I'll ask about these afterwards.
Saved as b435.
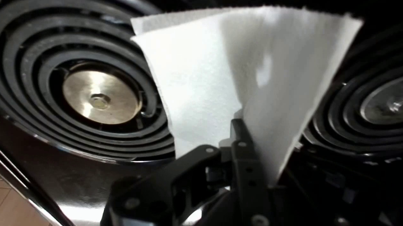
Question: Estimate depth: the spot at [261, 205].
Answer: About 7.7 centimetres

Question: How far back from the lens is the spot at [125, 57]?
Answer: About 16.3 centimetres

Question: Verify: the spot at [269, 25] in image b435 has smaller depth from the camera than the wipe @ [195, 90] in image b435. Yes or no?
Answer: Yes

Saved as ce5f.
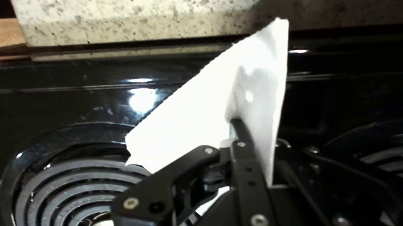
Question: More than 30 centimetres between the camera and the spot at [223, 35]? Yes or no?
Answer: No

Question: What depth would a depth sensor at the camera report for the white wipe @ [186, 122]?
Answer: About 16.9 centimetres

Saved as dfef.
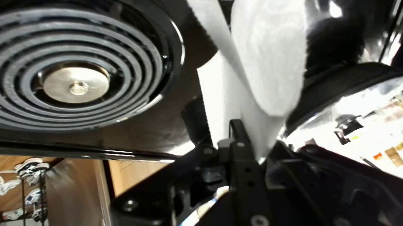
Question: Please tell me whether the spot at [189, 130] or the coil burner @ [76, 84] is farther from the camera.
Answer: The spot at [189, 130]

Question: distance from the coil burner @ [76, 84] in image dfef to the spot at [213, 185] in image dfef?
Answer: About 18.7 centimetres

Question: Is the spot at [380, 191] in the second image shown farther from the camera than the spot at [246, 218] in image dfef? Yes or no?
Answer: Yes

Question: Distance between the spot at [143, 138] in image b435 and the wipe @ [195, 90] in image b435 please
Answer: About 8.7 centimetres

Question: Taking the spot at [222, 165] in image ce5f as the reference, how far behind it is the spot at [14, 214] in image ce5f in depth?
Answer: About 10.1 centimetres

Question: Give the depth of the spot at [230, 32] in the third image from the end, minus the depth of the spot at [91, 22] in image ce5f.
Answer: -5.4 centimetres

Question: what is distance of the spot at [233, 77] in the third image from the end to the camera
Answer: About 16.1 centimetres

